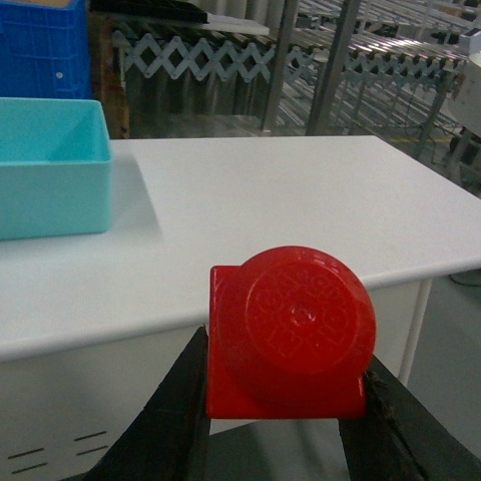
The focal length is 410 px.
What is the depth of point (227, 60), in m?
1.727
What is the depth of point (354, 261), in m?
0.555
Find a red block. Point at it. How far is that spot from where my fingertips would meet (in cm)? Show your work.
Where the fingertips would meet: pixel (271, 342), depth ≈ 10.1 cm
Red block: pixel (292, 345), depth ≈ 6.8 cm
Ahead = object depth − fingertip depth = 6.8 − 10.1 = -3.3 cm
Right of the fingertips ≈ 0.0 cm
Down from the fingertips ≈ -0.7 cm
Straight-line distance = √(ahead² + right² + down²) = √((-3.3)² + 0.0² + (-0.7)²) = 3.4 cm
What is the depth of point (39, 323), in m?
0.389
